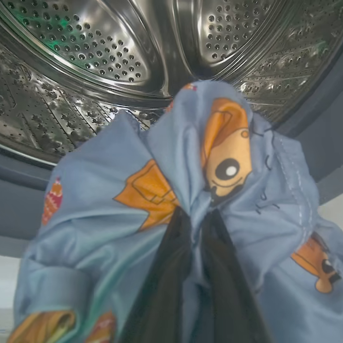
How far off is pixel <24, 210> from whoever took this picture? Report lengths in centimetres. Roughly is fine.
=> 19
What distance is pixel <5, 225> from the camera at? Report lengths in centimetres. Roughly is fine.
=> 17
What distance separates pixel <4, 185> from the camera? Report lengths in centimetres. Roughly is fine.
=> 19
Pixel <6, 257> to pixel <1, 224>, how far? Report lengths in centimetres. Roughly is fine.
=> 2
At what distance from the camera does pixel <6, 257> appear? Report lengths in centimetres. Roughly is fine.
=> 17
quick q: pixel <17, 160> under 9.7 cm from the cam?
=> Nope
